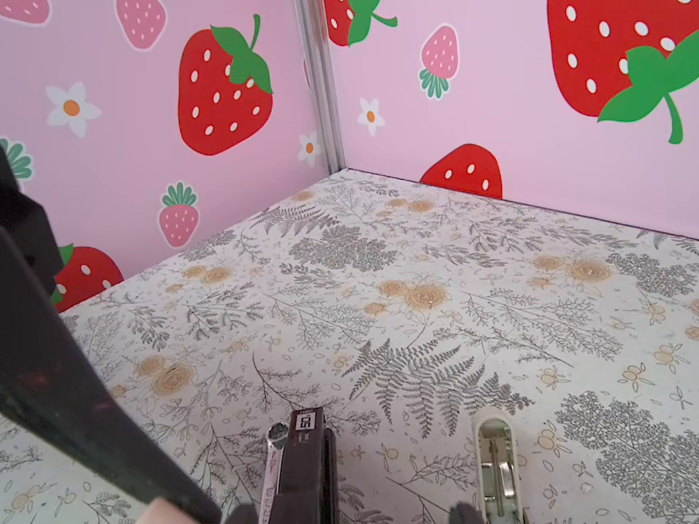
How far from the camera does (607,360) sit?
369mm

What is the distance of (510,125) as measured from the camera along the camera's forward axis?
63.4 cm

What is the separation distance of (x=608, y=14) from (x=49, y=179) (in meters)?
0.697

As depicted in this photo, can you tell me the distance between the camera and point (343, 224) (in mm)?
664

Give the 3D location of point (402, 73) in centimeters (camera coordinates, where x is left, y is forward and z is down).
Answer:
(-8.4, 73.0, -28.1)

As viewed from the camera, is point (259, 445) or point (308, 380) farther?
point (308, 380)

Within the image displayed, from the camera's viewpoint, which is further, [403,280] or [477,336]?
[403,280]

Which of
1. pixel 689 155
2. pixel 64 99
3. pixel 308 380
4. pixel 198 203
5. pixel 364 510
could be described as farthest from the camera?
pixel 198 203

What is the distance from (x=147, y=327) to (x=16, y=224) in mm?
432

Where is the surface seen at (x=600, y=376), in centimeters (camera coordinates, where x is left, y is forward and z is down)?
(-19.9, 35.6, 8.6)

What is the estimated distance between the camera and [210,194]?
0.755 meters

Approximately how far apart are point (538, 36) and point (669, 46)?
0.144 m

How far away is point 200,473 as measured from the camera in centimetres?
34.1

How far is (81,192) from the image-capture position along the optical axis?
2.049 ft

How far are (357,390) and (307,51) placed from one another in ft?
2.052

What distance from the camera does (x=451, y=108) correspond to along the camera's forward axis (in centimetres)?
69.0

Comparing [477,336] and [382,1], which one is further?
[382,1]

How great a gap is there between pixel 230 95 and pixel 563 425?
650mm

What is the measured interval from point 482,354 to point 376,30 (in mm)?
543

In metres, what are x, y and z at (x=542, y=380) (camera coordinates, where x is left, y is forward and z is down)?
(-0.155, 0.362, 0.090)

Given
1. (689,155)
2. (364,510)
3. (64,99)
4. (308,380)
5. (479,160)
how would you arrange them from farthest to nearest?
(479,160)
(64,99)
(689,155)
(308,380)
(364,510)

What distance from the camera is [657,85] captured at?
0.495 meters

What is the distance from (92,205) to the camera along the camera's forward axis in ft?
2.087
